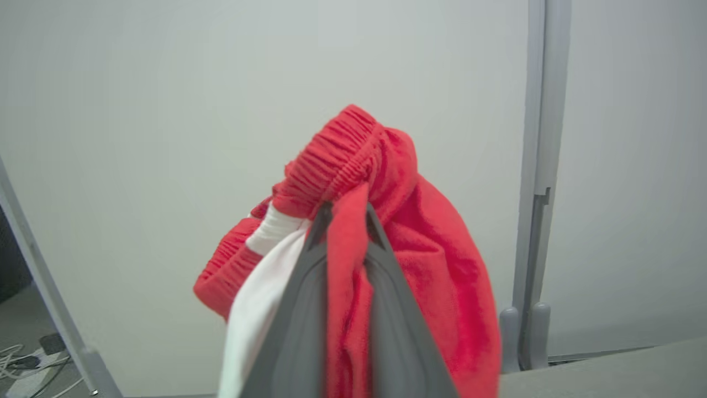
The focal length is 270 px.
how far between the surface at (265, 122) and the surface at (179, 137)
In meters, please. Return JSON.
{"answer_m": 0.157}
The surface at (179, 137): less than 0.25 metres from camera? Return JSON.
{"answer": false}
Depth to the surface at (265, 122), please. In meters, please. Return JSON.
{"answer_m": 0.464}
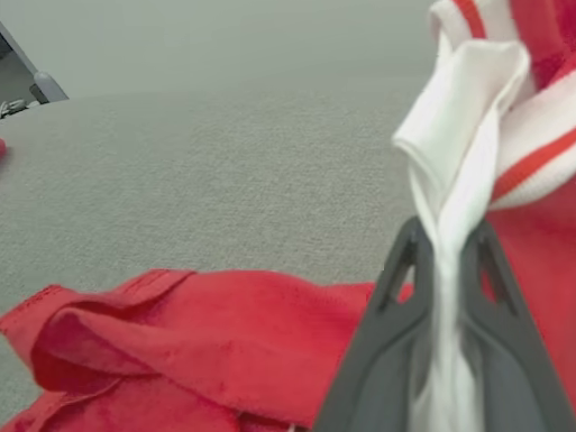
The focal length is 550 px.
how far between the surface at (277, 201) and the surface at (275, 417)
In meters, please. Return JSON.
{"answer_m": 0.154}
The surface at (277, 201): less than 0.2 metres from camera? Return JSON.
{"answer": false}
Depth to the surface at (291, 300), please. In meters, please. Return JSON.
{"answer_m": 0.247}
